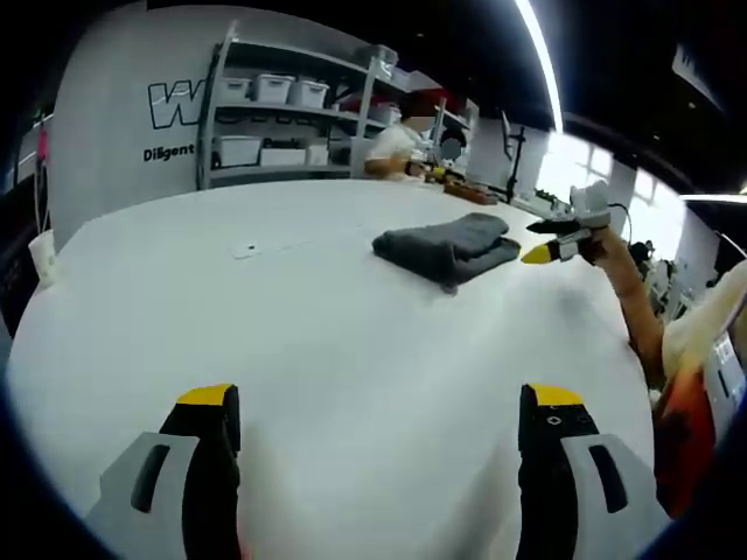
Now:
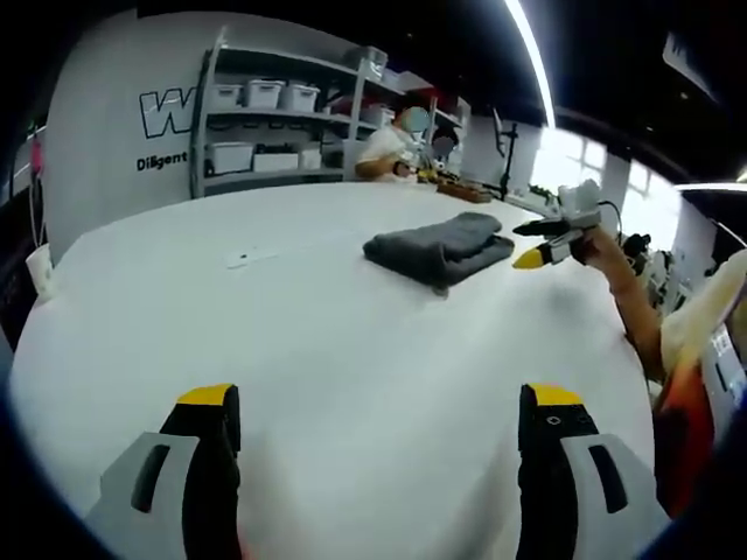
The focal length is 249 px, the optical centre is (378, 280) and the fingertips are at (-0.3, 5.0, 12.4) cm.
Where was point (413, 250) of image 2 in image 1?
[424, 247]
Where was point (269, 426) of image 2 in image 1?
[266, 424]
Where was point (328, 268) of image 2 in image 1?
[337, 263]
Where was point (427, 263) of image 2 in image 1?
[438, 259]
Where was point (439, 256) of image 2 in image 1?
[449, 254]
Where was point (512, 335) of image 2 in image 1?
[520, 334]
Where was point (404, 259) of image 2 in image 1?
[415, 255]
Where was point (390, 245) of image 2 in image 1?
[400, 242]
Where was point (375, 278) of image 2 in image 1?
[383, 274]
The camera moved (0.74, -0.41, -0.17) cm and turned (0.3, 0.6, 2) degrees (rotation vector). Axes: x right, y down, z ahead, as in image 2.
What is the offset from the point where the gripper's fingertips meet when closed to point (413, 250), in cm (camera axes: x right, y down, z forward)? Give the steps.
Match in image 1: (424, 247)
Lens distortion: small
With the camera's turn undone = (424, 247) rotated by (-0.3, -0.6, -2) degrees = (420, 247)
Parallax in x = 420 - 413 = 7 px, too small to triangulate
Estimated depth ~ 32.1 cm
Right of the camera ~ 4.6 cm
Down from the camera ~ -4.0 cm
Offset = (right, down, depth) - fingertips = (4.6, -4.0, 32.1) - (-0.3, 5.0, 12.4) = (4.9, -9.0, 19.7) cm
Would the fingertips close on that exact spot? no
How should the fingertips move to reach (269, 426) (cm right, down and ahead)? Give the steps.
Match in image 1: (266, 424)
Lens distortion: too large to triangulate
Estimated depth ~ 13.0 cm
Right of the camera ~ -7.1 cm
Down from the camera ~ 9.5 cm
Offset = (right, down, depth) - fingertips = (-7.1, 9.5, 13.0) - (-0.3, 5.0, 12.4) = (-6.8, 4.5, 0.6) cm
Would the fingertips close on that exact spot? no
